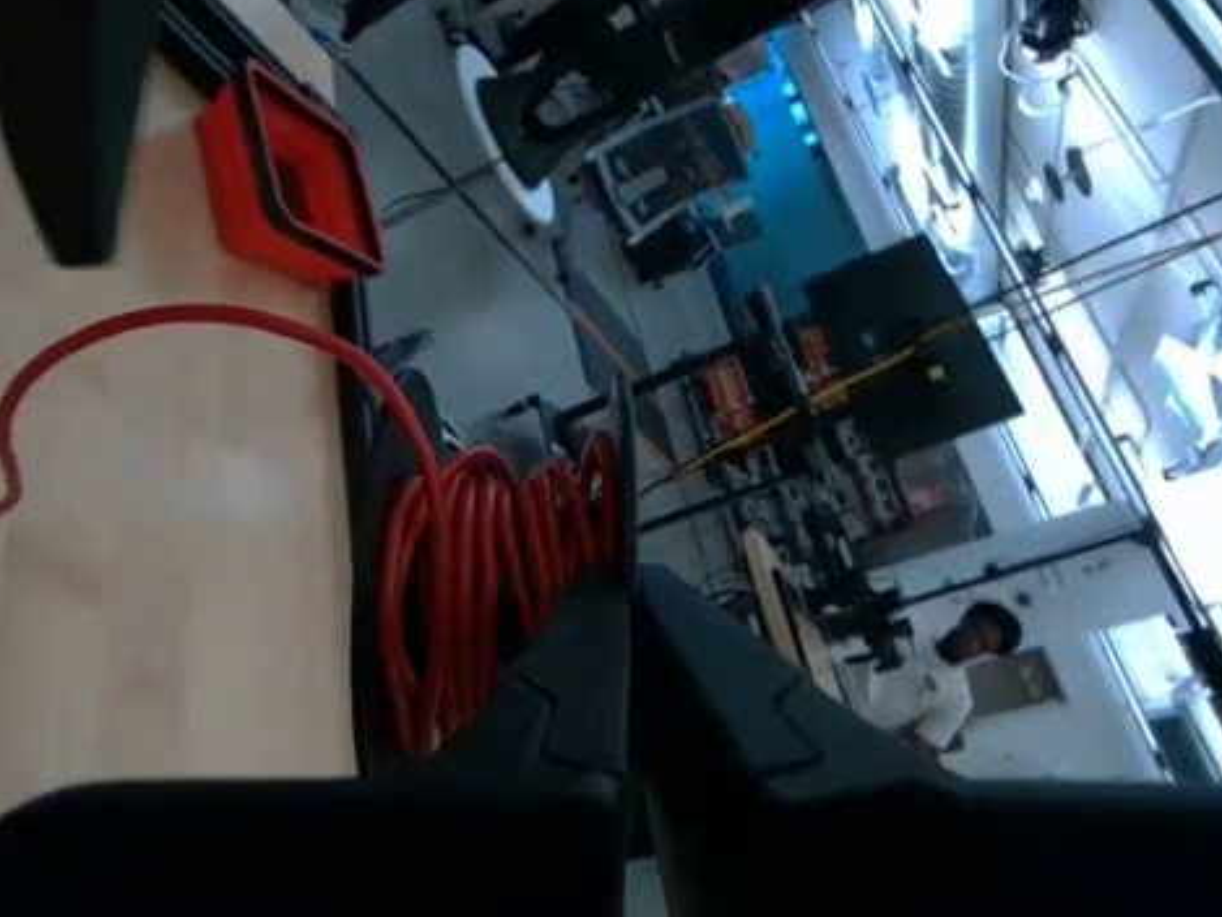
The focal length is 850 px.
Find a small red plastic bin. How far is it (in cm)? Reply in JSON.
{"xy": [227, 191], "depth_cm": 49.6}
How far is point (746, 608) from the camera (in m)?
2.58
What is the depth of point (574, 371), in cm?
394.3
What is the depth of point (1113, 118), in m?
3.97
